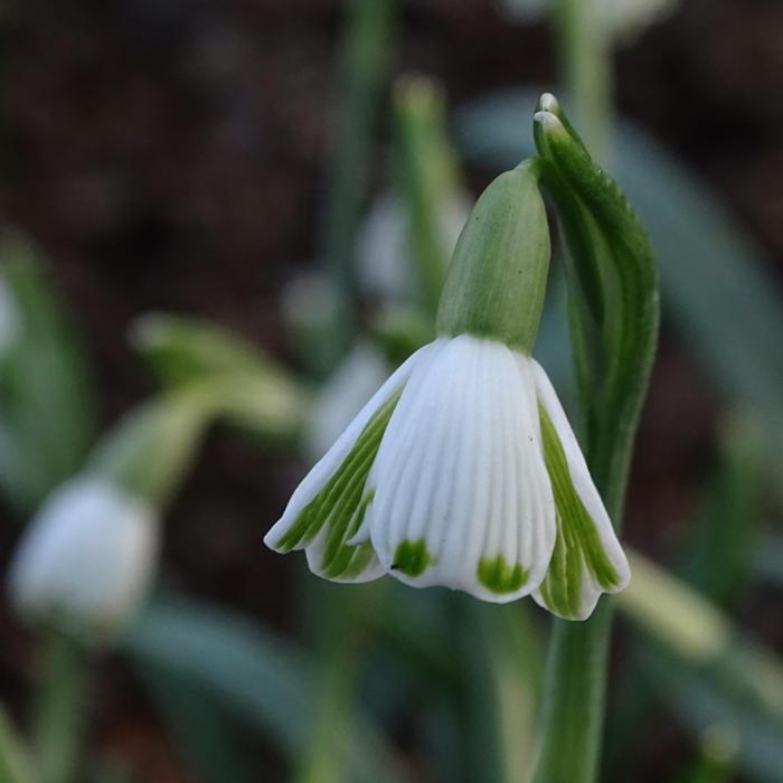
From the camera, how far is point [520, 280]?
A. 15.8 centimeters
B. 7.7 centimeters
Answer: A
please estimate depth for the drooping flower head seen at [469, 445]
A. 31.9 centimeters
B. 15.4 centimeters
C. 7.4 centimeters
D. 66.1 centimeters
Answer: B
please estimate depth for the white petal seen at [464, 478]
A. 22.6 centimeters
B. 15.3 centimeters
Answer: B
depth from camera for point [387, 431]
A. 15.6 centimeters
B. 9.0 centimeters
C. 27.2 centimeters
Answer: A
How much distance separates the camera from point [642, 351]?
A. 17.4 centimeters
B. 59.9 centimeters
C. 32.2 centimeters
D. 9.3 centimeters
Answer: A
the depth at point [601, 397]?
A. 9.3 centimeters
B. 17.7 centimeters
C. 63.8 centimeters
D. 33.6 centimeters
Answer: B
